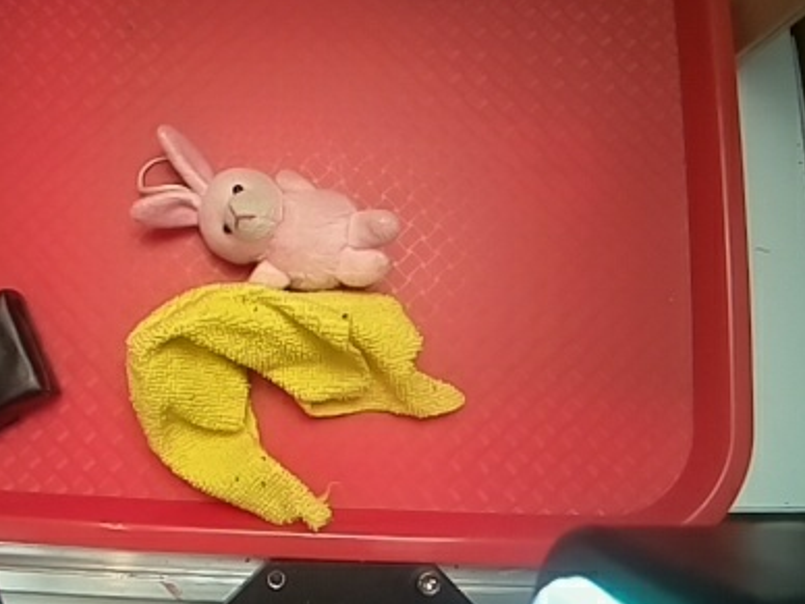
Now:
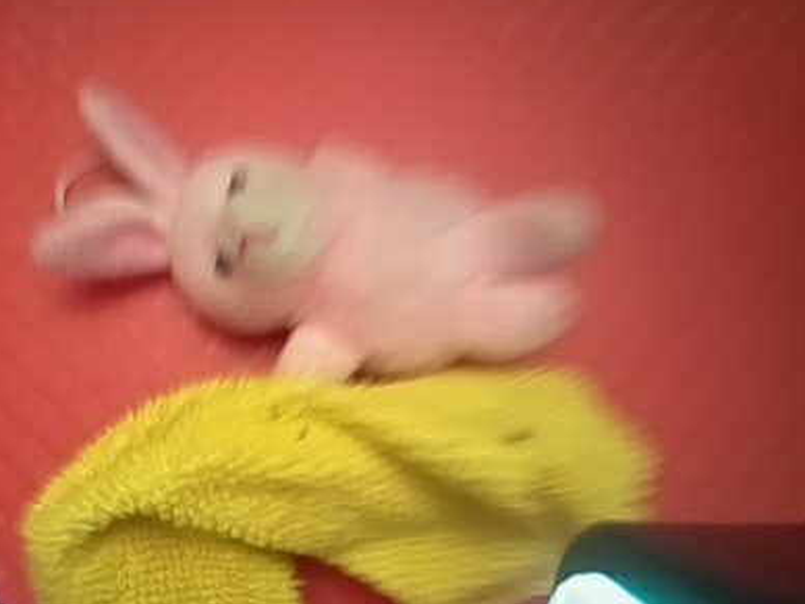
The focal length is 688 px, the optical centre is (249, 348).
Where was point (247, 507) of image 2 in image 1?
[228, 339]
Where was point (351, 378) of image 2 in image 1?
[284, 288]
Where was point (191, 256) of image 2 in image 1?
[211, 222]
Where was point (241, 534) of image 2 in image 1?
[224, 352]
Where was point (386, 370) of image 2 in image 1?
[301, 286]
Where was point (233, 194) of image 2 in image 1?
[235, 192]
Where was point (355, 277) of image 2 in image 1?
[290, 240]
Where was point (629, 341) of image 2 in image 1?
[438, 286]
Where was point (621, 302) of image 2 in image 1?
[437, 264]
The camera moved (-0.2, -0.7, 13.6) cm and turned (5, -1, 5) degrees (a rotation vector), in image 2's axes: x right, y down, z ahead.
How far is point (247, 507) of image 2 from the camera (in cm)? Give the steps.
Same point in image 1: (228, 339)
Lens distortion: small
With the camera's turn undone = (228, 339) rotated by (-5, 1, -5) degrees = (242, 400)
Disparity in y = 400 − 507 = -107 px
Pixels from centre = 400 − 348 = 52 px
Depth = (focal length × move down − pixels from centre × move ahead) ÷ disparity = (688 × (-0.7) − 52 × 13.6) ÷ (-107) = (-481.6 − 707.2) ÷ (-107) = -1188.8 ÷ (-107) = 11.1 cm
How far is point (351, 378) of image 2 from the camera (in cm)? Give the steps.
Same point in image 1: (284, 288)
Lens distortion: small
With the camera's turn undone = (284, 288) rotated by (-5, 1, -5) degrees = (293, 345)
Disparity in x = 293 − 351 = -58 px
Pixels from centre = 293 − 249 = 44 px
Depth = (focal length × move right − pixels from centre × move ahead) ÷ disparity = (688 × (-0.2) − 44 × 13.6) ÷ (-58) = (-137.6 − 598.4) ÷ (-58) = -736 ÷ (-58) = 12.7 cm
